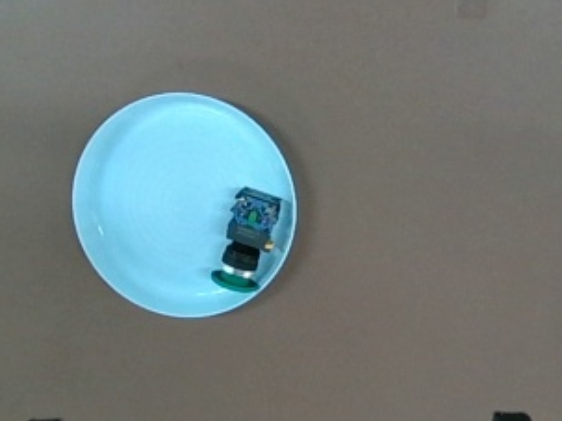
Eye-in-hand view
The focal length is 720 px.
Input: the light blue plate, width
Measure in cm. No need to be exact.
Output: about 19 centimetres
Input: What's the depth of the light blue plate in this frame in cm? No need to be exact.
Output: about 60 centimetres
